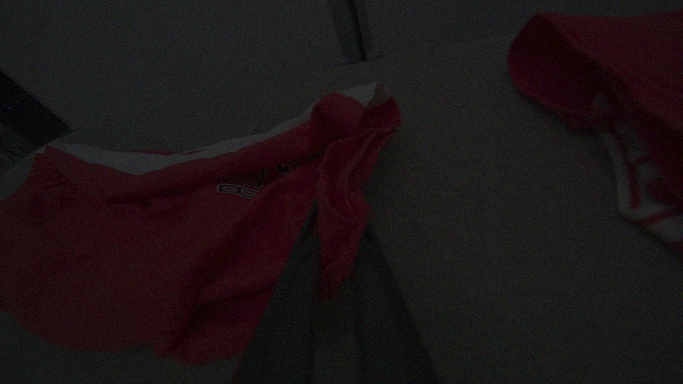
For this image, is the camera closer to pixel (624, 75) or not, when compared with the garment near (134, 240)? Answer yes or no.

yes

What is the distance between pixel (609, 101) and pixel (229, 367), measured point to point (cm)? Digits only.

21.4

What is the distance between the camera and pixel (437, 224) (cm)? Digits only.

12.5

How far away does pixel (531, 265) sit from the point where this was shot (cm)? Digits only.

10.4

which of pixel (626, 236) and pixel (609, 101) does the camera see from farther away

pixel (609, 101)

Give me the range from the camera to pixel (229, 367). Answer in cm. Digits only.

10.9

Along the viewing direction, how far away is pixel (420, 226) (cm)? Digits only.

12.6

